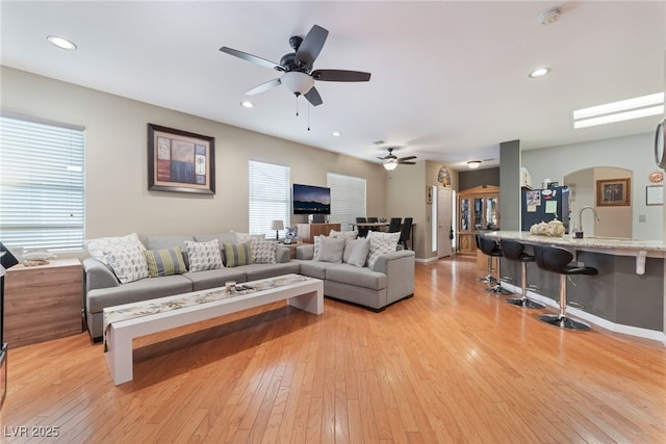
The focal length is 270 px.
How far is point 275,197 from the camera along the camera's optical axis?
5543 millimetres

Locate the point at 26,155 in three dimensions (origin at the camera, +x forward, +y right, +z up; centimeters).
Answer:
(309, -345, 75)

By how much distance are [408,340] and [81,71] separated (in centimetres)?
455

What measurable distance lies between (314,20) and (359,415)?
2.92 metres

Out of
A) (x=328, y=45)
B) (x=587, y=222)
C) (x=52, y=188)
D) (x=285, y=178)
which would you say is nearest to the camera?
(x=328, y=45)

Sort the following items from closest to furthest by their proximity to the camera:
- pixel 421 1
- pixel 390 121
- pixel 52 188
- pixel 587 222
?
pixel 421 1
pixel 52 188
pixel 390 121
pixel 587 222

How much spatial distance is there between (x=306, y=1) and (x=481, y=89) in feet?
8.13

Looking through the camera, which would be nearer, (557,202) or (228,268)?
(228,268)

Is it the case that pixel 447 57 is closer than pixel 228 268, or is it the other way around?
pixel 447 57

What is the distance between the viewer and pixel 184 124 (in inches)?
168

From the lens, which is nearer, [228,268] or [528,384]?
[528,384]

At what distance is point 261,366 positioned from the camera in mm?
2314

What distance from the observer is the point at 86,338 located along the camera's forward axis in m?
2.81

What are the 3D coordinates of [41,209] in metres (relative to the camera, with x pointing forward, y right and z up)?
(3.17, -3.37, 0.14)

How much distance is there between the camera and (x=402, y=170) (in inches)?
313

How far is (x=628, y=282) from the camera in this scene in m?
2.88

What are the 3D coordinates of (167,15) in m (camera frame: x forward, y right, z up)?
(2.18, -1.32, 1.64)

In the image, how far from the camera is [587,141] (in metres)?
5.86

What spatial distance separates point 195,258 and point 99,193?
1.41 metres

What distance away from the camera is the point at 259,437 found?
61.6 inches

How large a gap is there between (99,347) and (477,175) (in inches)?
394

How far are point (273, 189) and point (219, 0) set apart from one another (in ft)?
11.9

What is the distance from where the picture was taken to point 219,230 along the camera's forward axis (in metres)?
4.72
